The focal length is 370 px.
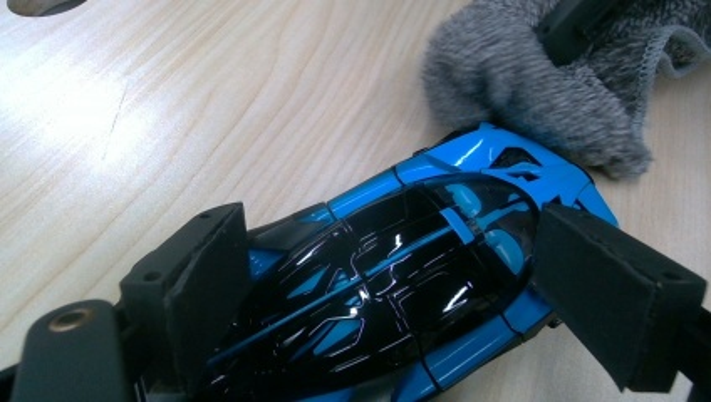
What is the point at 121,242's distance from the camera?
0.134m

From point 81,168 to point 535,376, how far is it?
0.612 feet

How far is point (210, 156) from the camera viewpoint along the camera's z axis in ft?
0.503

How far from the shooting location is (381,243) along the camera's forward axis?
89 millimetres

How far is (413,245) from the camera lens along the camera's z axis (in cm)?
8.9

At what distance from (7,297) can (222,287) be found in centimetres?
10.4

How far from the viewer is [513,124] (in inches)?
5.46

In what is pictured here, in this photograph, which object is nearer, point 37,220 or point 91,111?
point 37,220

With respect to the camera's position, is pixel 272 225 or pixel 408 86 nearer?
pixel 272 225

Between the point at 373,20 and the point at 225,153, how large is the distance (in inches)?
4.42

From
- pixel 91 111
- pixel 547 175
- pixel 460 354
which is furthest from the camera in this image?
pixel 91 111

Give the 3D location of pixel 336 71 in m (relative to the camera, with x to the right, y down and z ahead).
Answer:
(-0.010, -0.064, 0.180)

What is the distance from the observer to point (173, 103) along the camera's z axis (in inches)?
6.65

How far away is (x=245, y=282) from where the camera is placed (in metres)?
0.085

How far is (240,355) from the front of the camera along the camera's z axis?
0.078m

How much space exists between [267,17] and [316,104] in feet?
0.241

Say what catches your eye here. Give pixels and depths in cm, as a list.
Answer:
- table [170,109]: 16.7 cm
- car [403,277]: 9.0 cm
- cloth [539,92]: 13.4 cm

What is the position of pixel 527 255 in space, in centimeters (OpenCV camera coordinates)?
(4.5, 1.4, 9.5)
